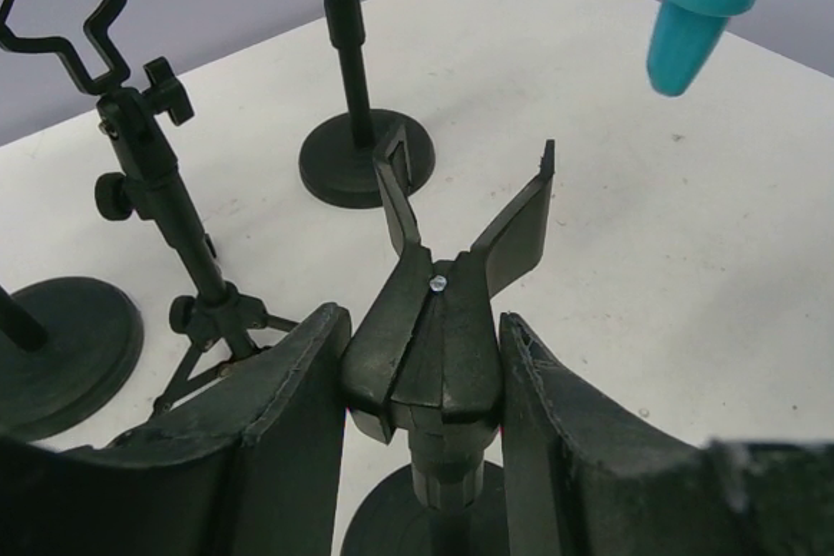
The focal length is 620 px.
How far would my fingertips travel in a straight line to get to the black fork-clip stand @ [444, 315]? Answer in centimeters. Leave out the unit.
1.5
